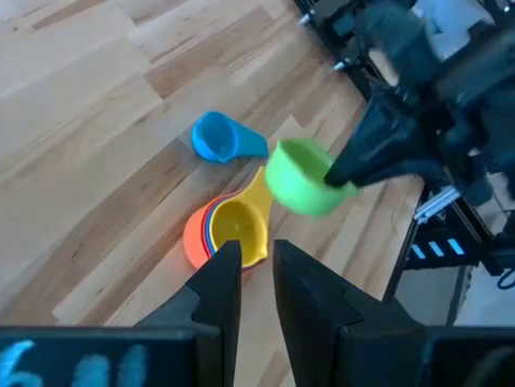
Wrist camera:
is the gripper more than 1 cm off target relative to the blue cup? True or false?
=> True.
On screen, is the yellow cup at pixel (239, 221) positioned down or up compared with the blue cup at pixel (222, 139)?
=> Down.
